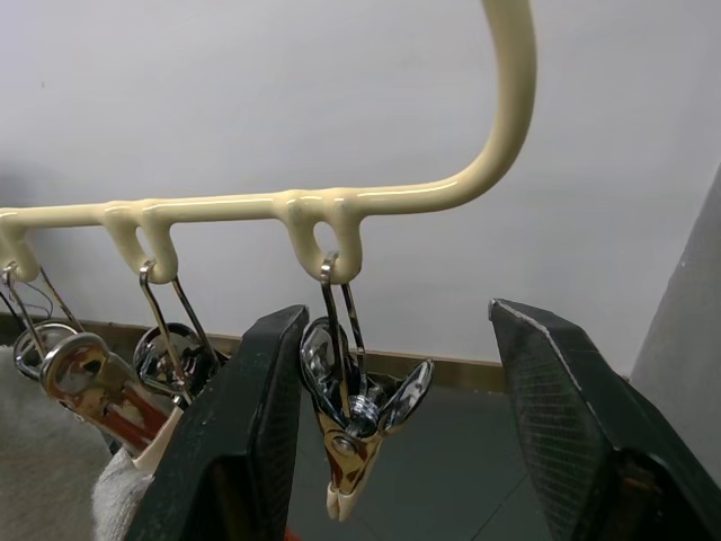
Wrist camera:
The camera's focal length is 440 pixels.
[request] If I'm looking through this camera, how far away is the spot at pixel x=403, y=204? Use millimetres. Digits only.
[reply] 98
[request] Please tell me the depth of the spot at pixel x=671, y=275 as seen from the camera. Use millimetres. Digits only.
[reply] 795
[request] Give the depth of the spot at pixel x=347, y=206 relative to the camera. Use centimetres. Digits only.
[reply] 10
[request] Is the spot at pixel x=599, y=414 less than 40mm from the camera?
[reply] no
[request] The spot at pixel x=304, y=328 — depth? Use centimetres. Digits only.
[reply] 10
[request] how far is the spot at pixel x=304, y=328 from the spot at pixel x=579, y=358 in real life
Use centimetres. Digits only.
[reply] 5
